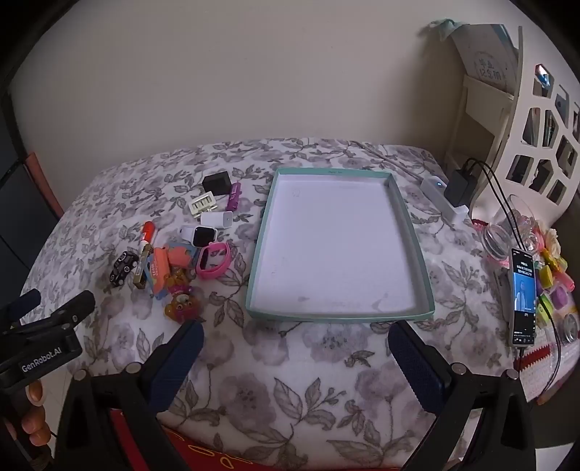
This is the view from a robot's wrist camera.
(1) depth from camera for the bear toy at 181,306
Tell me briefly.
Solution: The camera is 249 millimetres from the bear toy at 181,306.
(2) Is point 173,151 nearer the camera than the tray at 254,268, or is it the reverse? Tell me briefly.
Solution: The tray at 254,268 is closest.
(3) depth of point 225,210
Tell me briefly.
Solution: Point 225,210 sits about 399 millimetres away.
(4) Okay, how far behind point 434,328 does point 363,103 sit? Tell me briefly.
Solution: By about 239 millimetres.
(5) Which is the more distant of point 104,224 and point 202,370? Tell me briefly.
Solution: Point 104,224 is deeper.
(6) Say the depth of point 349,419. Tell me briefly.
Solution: Roughly 189 millimetres.
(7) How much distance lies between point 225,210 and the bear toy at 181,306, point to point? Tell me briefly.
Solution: I get 211 millimetres.
